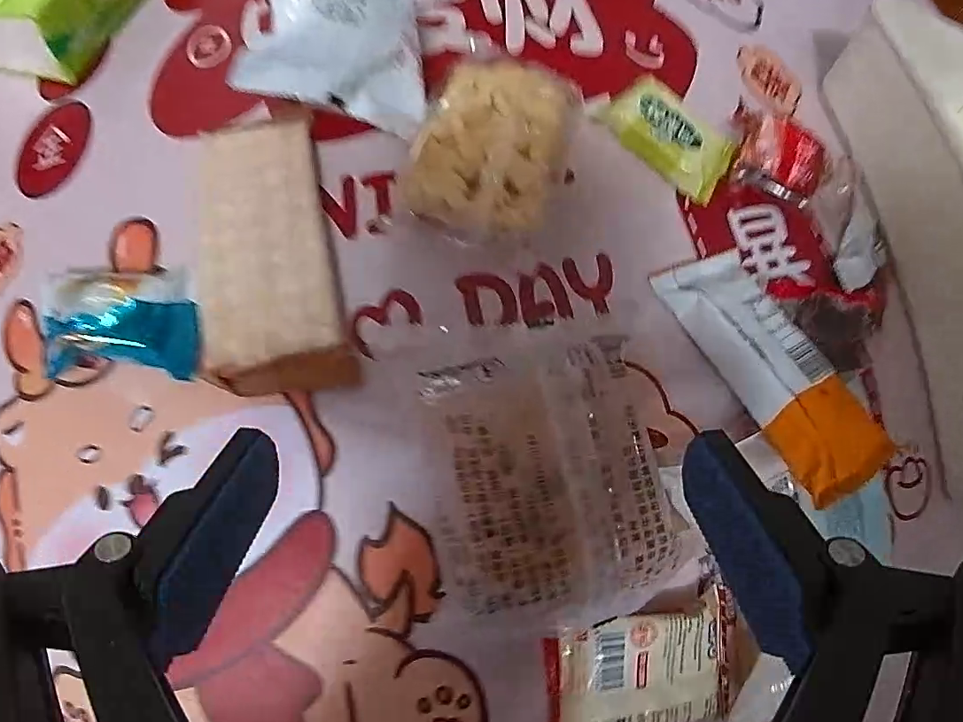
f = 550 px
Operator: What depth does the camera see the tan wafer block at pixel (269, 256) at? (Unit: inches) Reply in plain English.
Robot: The tan wafer block at pixel (269, 256) sits about 8.3 in away.
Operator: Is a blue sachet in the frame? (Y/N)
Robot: Y.
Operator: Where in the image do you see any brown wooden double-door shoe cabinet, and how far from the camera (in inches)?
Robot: I can't find the brown wooden double-door shoe cabinet in this picture.
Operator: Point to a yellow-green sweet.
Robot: (663, 136)
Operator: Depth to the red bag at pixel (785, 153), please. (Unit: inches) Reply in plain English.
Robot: Approximately 9.7 in.
